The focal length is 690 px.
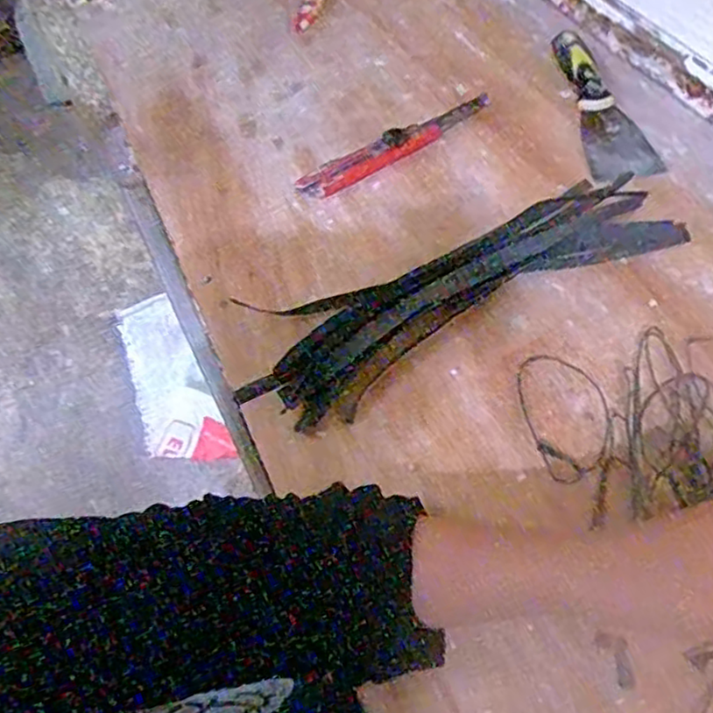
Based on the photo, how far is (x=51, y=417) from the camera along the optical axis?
1.422m

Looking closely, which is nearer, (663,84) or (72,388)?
(663,84)

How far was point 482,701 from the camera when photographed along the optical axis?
35.5 centimetres

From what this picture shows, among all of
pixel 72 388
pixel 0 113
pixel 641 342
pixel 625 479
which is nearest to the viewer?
pixel 625 479

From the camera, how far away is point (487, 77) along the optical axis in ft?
2.135

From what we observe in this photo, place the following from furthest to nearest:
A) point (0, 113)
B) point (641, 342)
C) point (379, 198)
point (0, 113) → point (379, 198) → point (641, 342)

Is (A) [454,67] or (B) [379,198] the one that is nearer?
(B) [379,198]

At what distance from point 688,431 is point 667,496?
50 mm

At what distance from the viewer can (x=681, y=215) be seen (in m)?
0.530

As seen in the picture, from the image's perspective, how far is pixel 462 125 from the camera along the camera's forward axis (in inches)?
24.34

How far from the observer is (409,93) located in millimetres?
640

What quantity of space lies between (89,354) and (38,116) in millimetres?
839

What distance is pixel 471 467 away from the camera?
430mm

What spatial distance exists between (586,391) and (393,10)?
479 millimetres

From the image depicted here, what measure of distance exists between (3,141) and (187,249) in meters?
1.608

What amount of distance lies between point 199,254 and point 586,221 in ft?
0.995

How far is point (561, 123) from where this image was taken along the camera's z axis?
0.613 m

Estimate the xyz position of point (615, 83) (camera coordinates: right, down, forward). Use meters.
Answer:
(0.246, -0.259, 0.658)

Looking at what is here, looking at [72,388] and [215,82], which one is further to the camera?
[72,388]

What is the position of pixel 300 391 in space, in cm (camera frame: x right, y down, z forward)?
(-3.7, 2.3, 46.4)

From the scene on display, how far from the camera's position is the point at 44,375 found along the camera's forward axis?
147.3 cm

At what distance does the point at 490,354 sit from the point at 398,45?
0.372 m

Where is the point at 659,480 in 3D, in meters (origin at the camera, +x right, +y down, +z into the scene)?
(0.180, 0.074, 0.412)
